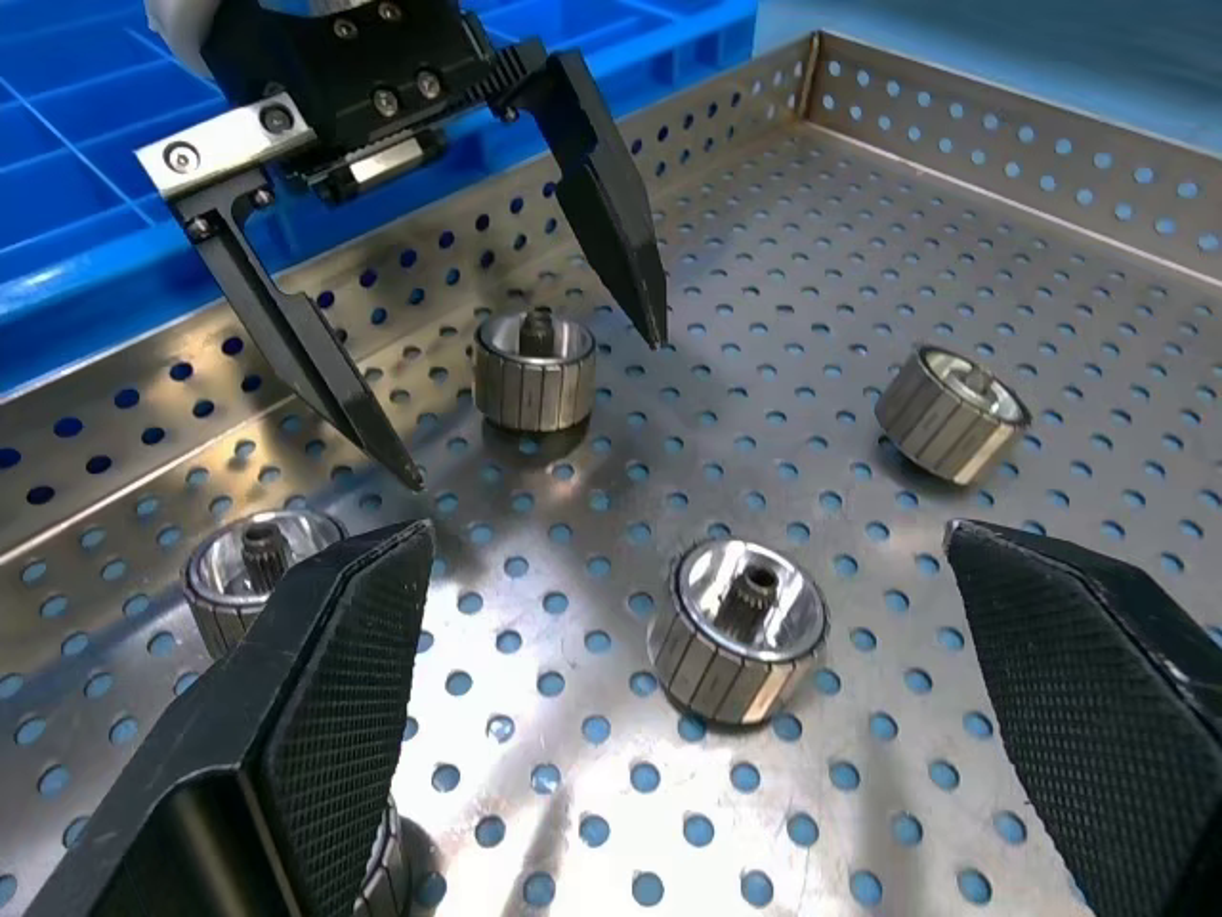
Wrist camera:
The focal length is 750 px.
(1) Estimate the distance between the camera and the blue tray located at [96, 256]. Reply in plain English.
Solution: Somewhere near 18.5 cm.
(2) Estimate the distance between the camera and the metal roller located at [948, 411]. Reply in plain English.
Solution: Somewhere near 19.6 cm.
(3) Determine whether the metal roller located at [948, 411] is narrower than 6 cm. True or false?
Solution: True.
